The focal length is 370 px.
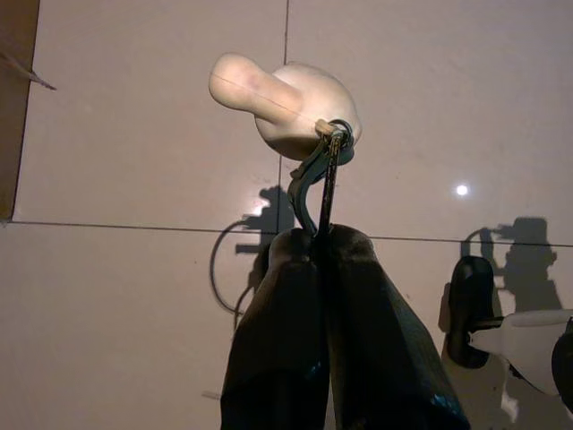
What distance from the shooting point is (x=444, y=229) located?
0.64 meters

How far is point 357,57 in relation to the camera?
0.63 m

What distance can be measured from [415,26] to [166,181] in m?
0.51

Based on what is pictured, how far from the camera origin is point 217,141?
61.3 cm

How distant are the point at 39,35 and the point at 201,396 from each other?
2.155 feet

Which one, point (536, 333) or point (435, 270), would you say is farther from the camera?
point (435, 270)

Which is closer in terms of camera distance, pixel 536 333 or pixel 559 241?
pixel 536 333

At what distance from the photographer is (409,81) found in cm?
63.7

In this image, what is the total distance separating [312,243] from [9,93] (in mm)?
648

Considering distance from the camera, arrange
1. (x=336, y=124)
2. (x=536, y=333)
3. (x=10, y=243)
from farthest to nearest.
1. (x=10, y=243)
2. (x=536, y=333)
3. (x=336, y=124)

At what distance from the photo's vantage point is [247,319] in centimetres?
7.0

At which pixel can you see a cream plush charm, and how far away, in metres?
(284, 95), 0.109 metres

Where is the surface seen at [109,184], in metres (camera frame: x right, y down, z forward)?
(-0.301, -0.052, 0.596)

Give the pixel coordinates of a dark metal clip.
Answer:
(308,179)

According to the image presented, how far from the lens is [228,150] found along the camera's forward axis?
24.20 inches

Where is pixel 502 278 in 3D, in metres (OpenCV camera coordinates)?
(0.379, 0.112, 0.646)

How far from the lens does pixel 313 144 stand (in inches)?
4.40

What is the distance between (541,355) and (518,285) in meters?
0.29

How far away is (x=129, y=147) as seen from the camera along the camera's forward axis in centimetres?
59.3
